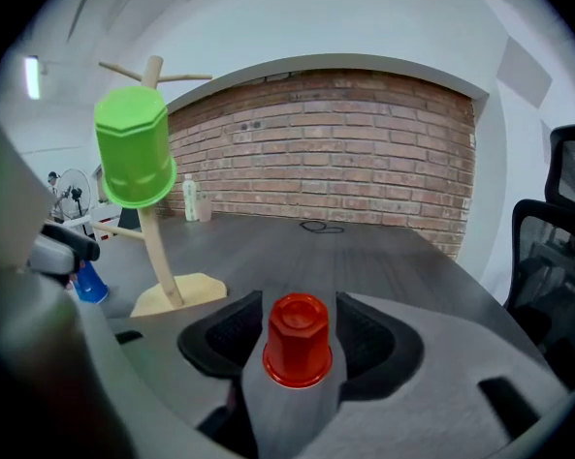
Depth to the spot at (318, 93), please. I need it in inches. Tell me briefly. The z-distance from the camera to the spot at (318, 93) is 18.6 inches.
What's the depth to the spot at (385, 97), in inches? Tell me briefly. The spot at (385, 97) is at a depth of 15.5 inches.
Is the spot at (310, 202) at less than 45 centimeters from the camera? no
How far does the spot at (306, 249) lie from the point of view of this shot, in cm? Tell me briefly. Measured from the camera, the spot at (306, 249) is 39.2 centimeters away.
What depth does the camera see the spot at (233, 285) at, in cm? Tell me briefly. The distance between the lens and the spot at (233, 285) is 25.2 centimeters.
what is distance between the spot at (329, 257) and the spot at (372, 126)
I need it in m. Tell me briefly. Going straight from the spot at (329, 257) to the spot at (372, 126) covers 0.559 meters.
